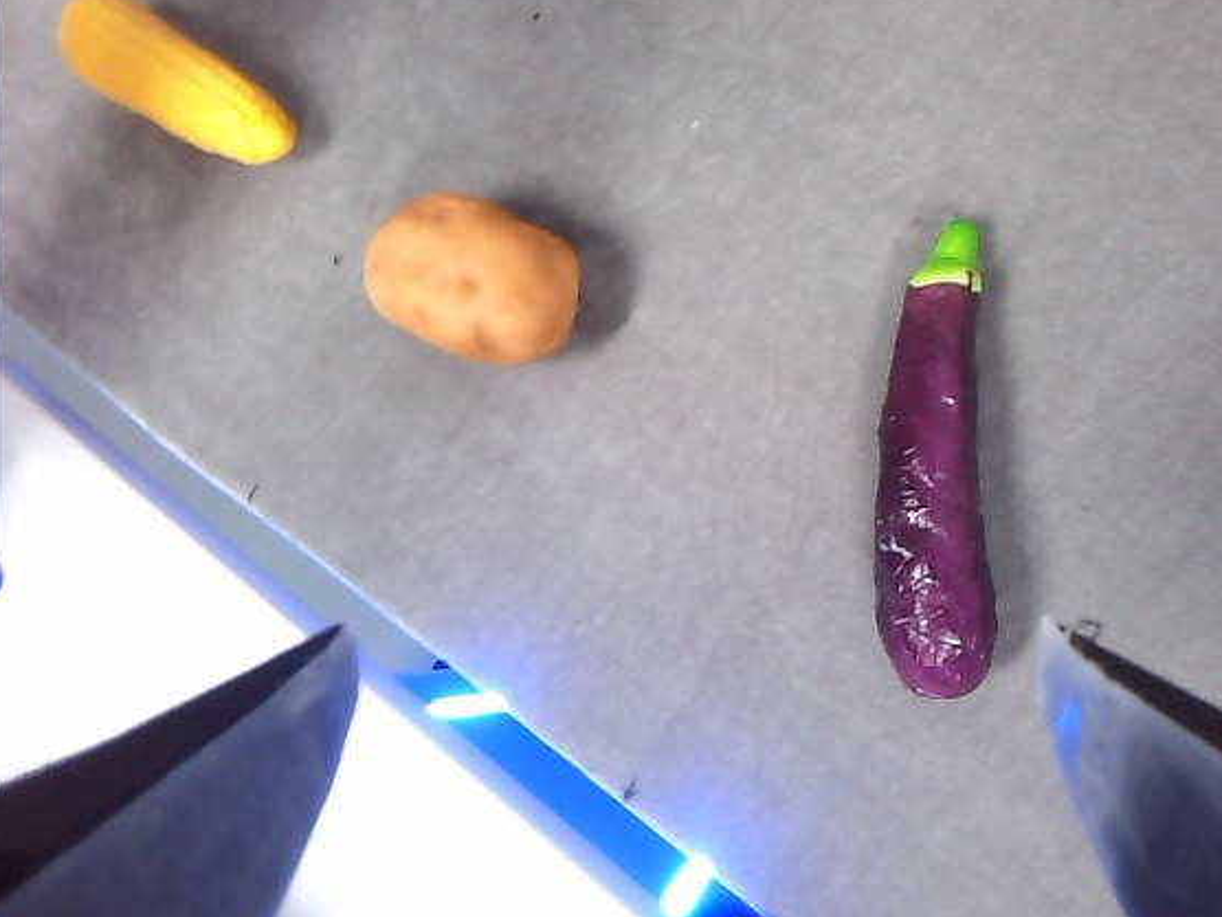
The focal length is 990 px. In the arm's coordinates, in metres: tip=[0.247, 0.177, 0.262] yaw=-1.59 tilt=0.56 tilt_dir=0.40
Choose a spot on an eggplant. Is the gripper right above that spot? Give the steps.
Eggplant: pixel (935, 473)
Going straight down, the gripper lands at: (869, 618)
Error right in the picture ~ 0.026 m
Error up in the picture ~ 0.051 m
Picture right, in the arm's axes = (cos(yaw), sin(yaw)) = (cos(-1.59), sin(-1.59)) = (-0.019, -1.000)
Picture up, in the arm's axes = (-sin(yaw), cos(yaw)) = (1.000, -0.019)
Move = error right * picture right + error up * picture up = 0.026 * (-0.019, -1.000) + 0.051 * (1.000, -0.019) = (0.051, -0.027) m
Goal = tip + move = (0.247, 0.177) + (0.051, -0.027) = (0.298, 0.150) m
Length of the move = sqrt(0.051**2 + (-0.027)**2) = 0.058 m
Lined up (within 0.02 m)? 0.058 >= 0.02, so no
